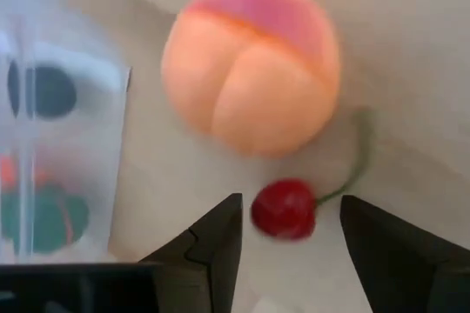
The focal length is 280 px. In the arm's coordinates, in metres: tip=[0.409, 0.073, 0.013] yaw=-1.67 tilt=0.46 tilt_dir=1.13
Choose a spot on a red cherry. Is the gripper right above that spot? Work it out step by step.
Red cherry: at (283, 207)
Spot straight below the gripper: (289, 207)
Offset right in the image ≈ -0.001 m
Offset up in the image ≈ 0.001 m
Image right, in the arm's axes = (cos(yaw), sin(yaw)) = (cos(-1.67), sin(-1.67)) = (-0.099, -0.995)
Image up, in the arm's axes = (-sin(yaw), cos(yaw)) = (0.995, -0.099)
Move = offset right * image right + offset up * image up = -0.001 * (-0.099, -0.995) + 0.001 * (0.995, -0.099) = (0.001, 0.001) m
Target = tip + move = (0.409, 0.073) + (0.001, 0.001) = (0.410, 0.074) m
Length of the move = sqrt(0.001^2 + 0.001^2) = 0.001 m
Lined up (within 0.02 m)? 0.001 < 0.02, so yes
